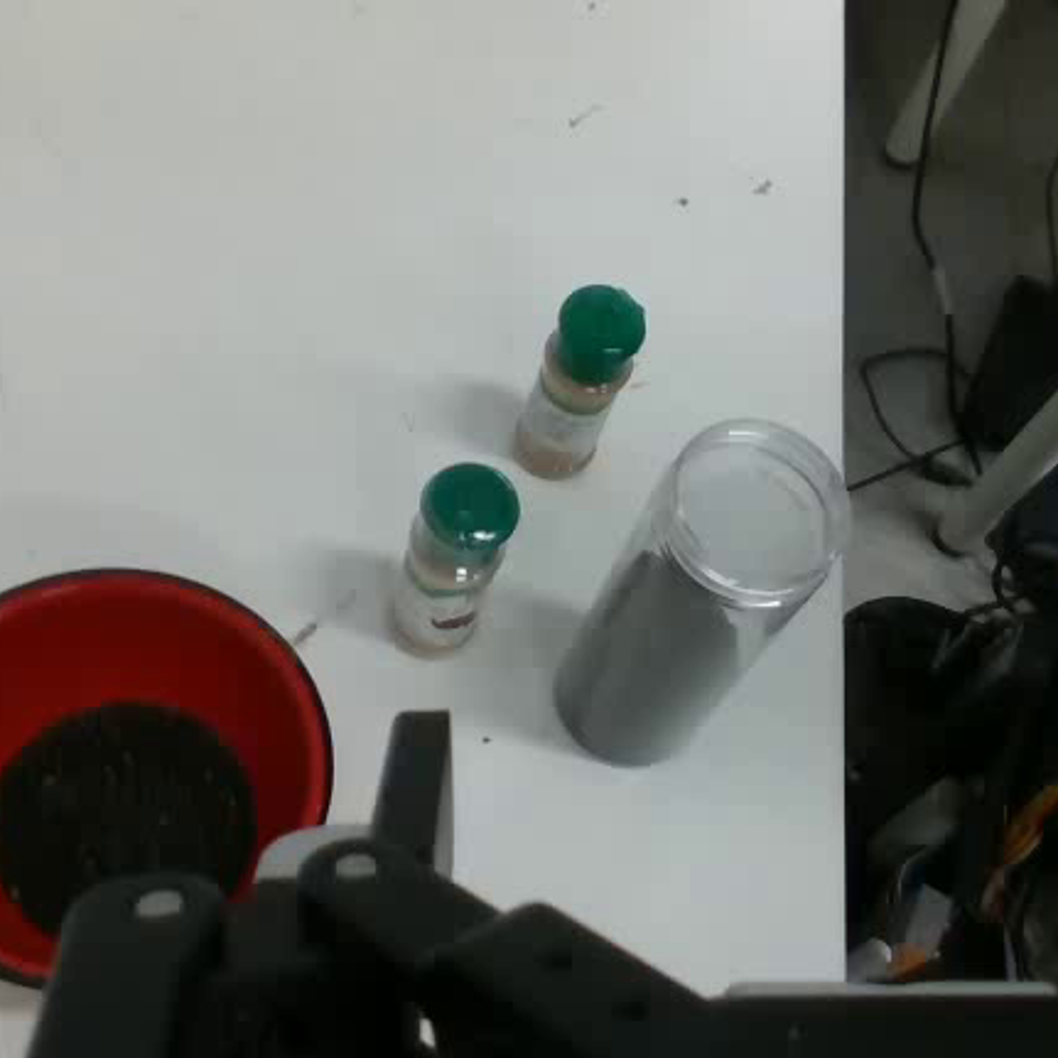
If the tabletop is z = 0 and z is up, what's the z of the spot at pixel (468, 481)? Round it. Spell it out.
ten centimetres
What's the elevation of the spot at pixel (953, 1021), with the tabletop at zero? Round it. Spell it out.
forty-seven centimetres
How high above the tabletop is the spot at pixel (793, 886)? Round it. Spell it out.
zero centimetres
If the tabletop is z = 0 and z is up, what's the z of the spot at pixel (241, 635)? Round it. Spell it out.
five centimetres
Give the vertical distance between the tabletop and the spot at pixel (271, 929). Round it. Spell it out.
forty-four centimetres
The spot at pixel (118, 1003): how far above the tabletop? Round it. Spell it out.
forty-six centimetres
